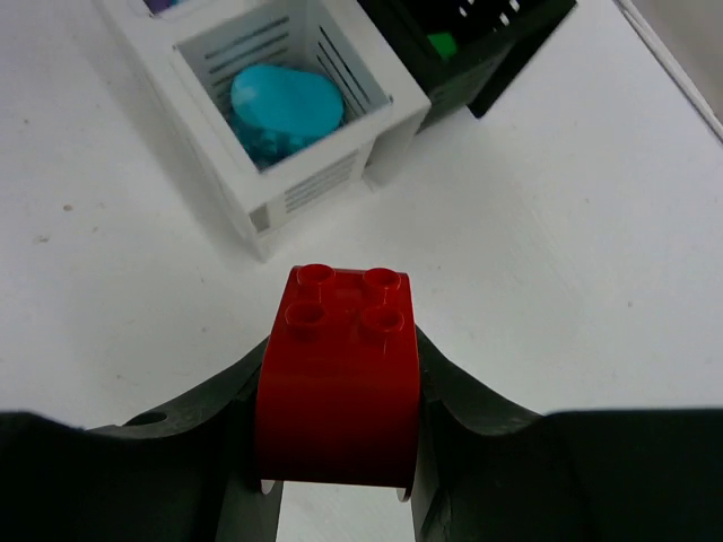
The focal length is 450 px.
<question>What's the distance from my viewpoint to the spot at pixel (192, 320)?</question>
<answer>Its depth is about 31.2 centimetres.</answer>
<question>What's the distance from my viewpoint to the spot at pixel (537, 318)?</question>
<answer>Its depth is about 35.0 centimetres.</answer>
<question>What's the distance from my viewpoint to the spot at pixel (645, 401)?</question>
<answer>Its depth is about 35.3 centimetres.</answer>
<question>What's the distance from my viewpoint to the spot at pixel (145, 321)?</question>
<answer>Its depth is about 30.7 centimetres.</answer>
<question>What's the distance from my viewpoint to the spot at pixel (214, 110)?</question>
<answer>Its depth is about 20.3 centimetres.</answer>
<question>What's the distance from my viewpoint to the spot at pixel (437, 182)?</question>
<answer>Its depth is about 35.4 centimetres.</answer>
